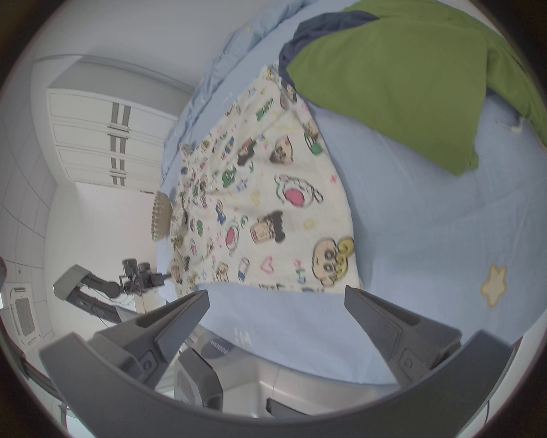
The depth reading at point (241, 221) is 22.7 centimeters.
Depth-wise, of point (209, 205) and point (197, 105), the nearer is point (209, 205).
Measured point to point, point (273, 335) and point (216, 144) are 41.1 centimeters apart.
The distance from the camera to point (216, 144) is 33.5 centimeters.
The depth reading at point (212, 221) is 31.7 centimeters.
